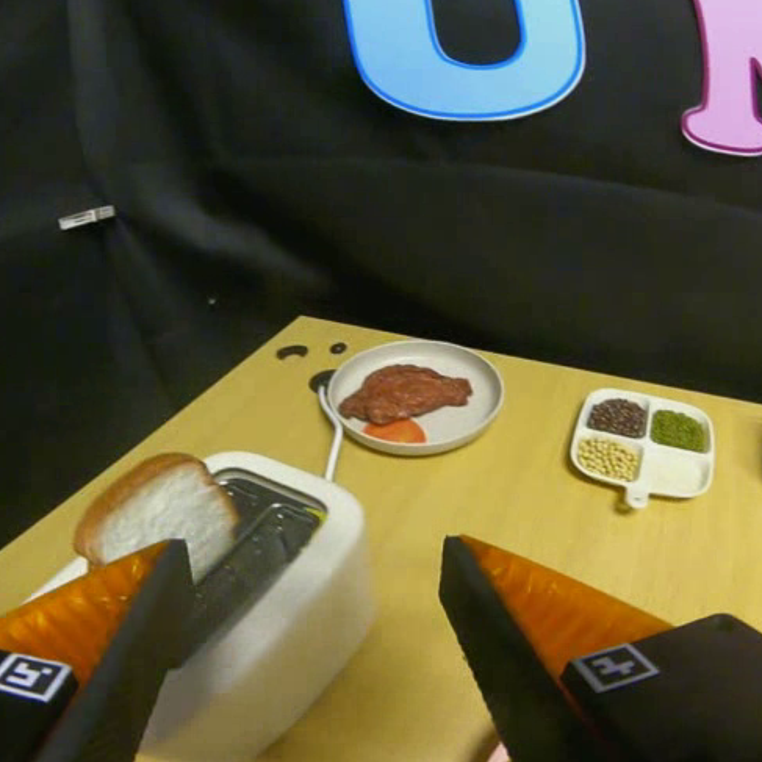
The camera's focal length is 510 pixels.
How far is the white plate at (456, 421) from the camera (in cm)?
60.5
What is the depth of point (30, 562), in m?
0.42
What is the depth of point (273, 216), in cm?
78.9
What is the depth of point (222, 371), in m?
0.97
